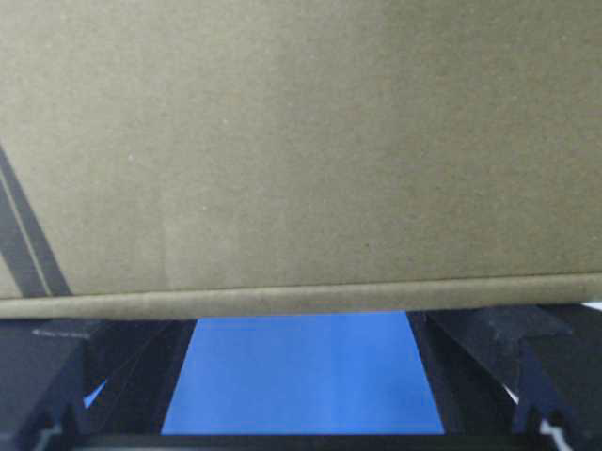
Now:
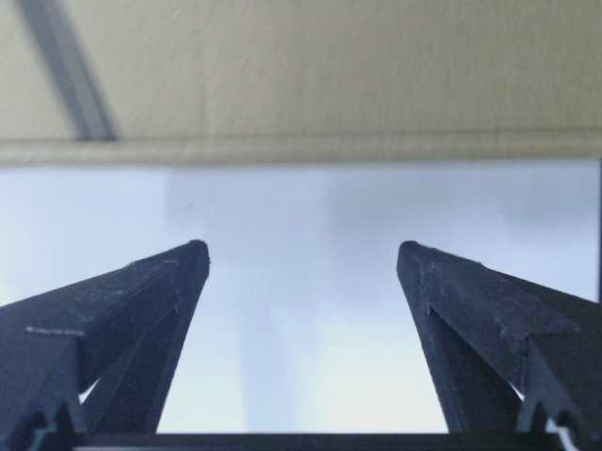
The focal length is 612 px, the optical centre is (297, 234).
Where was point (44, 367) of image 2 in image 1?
on the gripper
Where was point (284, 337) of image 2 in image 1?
out of view
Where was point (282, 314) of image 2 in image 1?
out of view
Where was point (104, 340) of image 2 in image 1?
on the gripper
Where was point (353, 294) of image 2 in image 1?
out of view
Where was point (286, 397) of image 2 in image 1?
out of view
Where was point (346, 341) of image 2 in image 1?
out of view
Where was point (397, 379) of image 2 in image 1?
out of view
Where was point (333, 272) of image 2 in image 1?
out of view
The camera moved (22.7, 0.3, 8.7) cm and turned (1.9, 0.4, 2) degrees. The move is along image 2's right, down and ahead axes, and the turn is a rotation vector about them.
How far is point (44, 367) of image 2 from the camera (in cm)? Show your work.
Match in image 1: it moves with the camera, so can't triangulate
Estimated depth ≈ 8.1 cm
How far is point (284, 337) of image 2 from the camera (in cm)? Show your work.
Match in image 1: out of view, so can't triangulate
Estimated depth ≈ 22.9 cm
